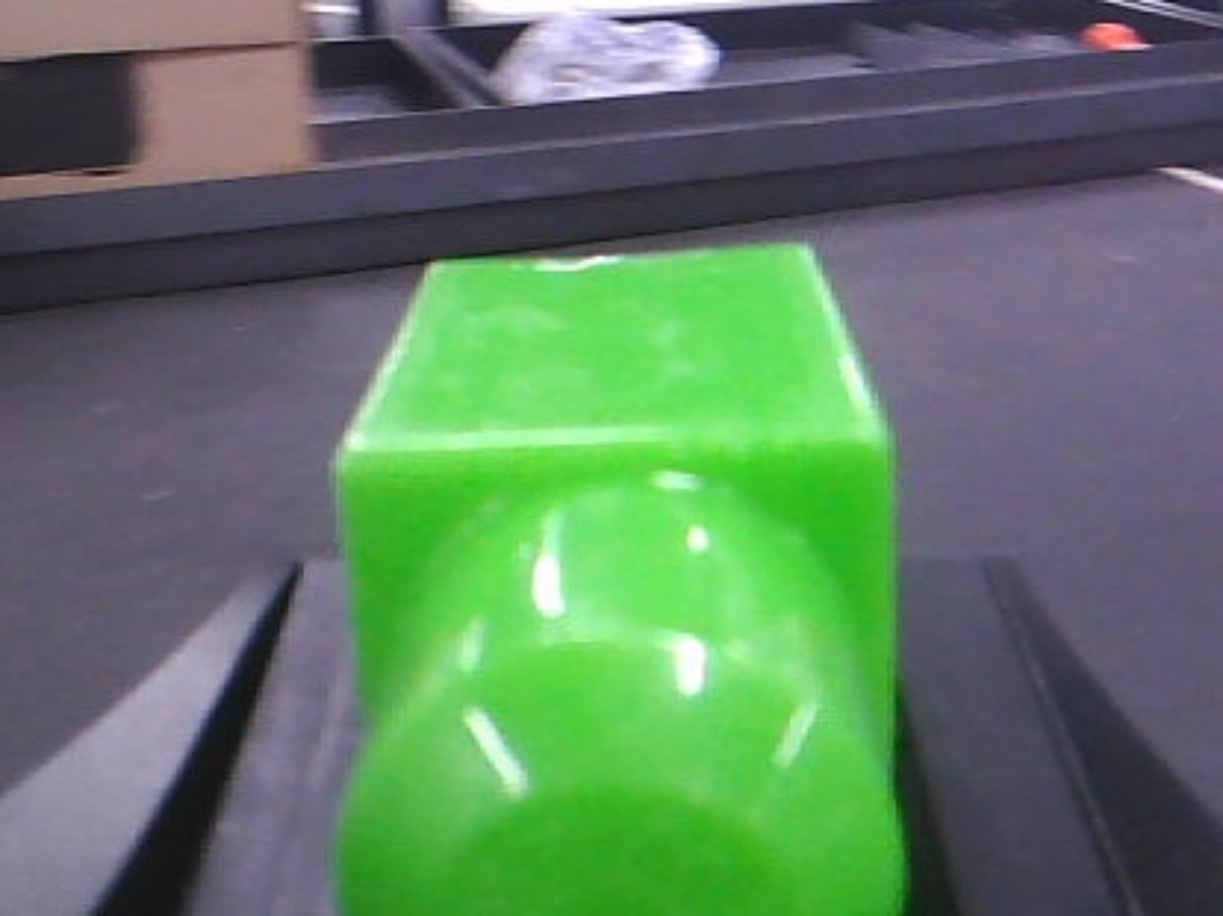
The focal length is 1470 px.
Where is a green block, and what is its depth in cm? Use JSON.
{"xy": [611, 466], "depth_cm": 9.4}
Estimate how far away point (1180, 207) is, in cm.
121.6
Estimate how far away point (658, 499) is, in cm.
9.3
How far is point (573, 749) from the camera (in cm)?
8.0
